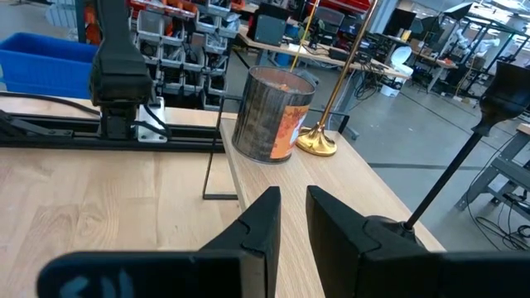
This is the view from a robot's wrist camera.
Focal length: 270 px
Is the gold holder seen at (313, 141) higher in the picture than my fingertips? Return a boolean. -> true
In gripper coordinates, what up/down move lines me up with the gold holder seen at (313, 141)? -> 6.1 cm down
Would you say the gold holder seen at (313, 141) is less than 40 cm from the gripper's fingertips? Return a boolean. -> true
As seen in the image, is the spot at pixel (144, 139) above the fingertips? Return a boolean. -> true
